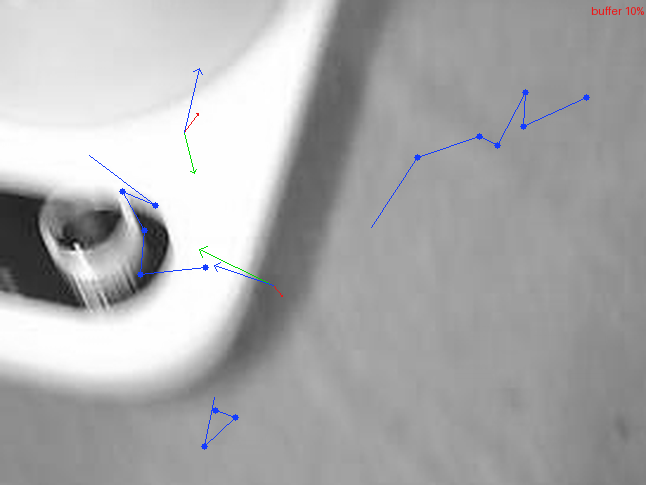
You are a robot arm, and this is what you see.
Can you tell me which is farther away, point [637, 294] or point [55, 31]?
point [637, 294]

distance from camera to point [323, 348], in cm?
41.3cm

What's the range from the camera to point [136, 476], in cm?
38.7cm

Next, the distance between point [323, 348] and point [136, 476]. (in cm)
8.7cm

